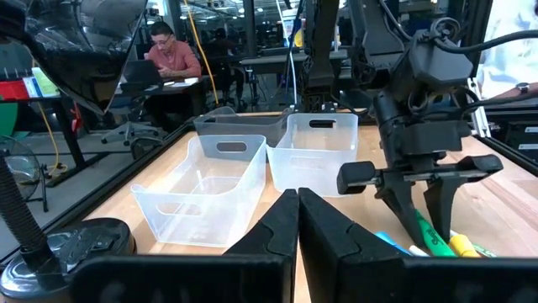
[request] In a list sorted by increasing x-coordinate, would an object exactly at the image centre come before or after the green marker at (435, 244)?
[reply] before
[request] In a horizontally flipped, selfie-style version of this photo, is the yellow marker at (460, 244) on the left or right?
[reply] left
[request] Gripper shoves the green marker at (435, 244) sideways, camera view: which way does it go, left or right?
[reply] right
